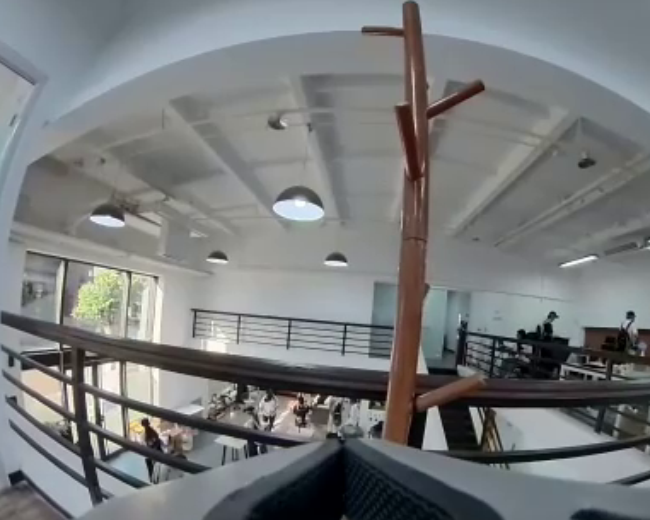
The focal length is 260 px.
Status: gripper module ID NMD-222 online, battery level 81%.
- the spot at pixel <202, 304> further from lens than the pole near <406, 333>
Return a boolean.
- true
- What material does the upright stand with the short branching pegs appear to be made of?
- The stand appears to be made of wood.
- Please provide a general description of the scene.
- The view looks out from an upper level over a bright, open interior with white walls and a beamed white ceiling. A dark railing and an upright brown stand with short branches occupy the foreground, while dome-shaped lamps hang overhead. Several people and assorted furnishings are visible on the floor below, and further people are visible on the upper level at the right.
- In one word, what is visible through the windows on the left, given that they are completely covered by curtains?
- Uncovered
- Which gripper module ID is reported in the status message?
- The reported gripper module ID is NMD-222.
- What depth does the camera see the spot at pixel <442, 392> at?
- approximately 0.24 m
